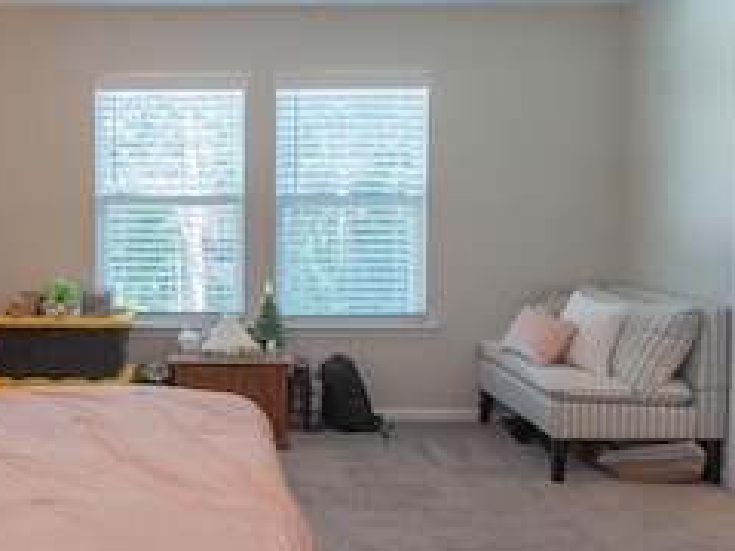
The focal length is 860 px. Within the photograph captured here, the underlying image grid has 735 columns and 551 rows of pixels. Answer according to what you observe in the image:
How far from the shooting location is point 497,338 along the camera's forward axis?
18.1 ft

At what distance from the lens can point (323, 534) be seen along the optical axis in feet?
11.8

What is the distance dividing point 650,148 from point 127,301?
10.5 feet

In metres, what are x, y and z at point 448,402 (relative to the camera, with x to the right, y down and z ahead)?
(0.44, 0.77, 5.54)

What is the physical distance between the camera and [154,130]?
509cm

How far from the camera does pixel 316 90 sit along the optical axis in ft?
17.2

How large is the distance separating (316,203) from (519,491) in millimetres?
2039

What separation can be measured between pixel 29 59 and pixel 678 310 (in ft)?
12.5

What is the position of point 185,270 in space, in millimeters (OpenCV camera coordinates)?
(-1154, -34, 5219)

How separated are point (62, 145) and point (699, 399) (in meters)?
3.67

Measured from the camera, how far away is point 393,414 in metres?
5.46

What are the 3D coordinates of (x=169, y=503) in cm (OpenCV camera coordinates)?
(-49, 55, 205)

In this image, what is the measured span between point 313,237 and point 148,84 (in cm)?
138

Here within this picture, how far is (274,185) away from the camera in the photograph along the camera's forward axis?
5.24 metres

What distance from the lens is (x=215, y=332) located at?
4.92 meters

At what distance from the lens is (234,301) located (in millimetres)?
5292

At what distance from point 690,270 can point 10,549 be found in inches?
157

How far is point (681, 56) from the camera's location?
4972mm
